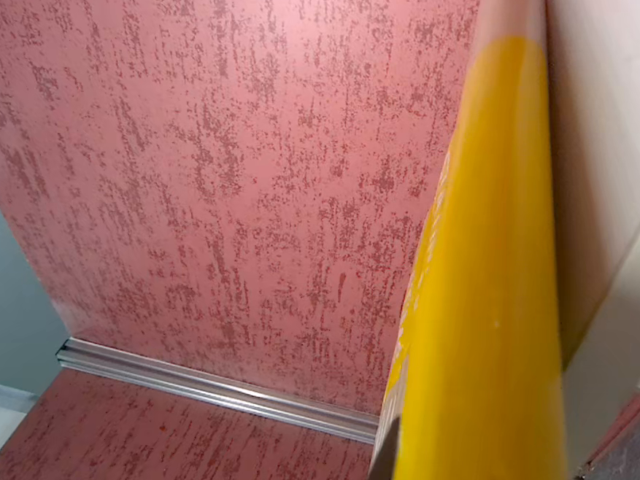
> how far away is point (282, 386) from the camera in this shot
A) 96.3 centimetres
B) 59.5 centimetres
A) 96.3 centimetres
> If I'm looking through this camera, how far away is point (391, 56)?
A) 11.9 centimetres
B) 42.9 centimetres
C) 81.5 centimetres
D) 22.6 centimetres
B) 42.9 centimetres
> How far does point (71, 68) lie from the point of view of this shot?
A) 171.3 centimetres
B) 56.8 centimetres
C) 98.7 centimetres
D) 32.7 centimetres
B) 56.8 centimetres
> Range to point (103, 321)?
A) 96.4 centimetres
B) 56.9 centimetres
C) 33.5 centimetres
A) 96.4 centimetres
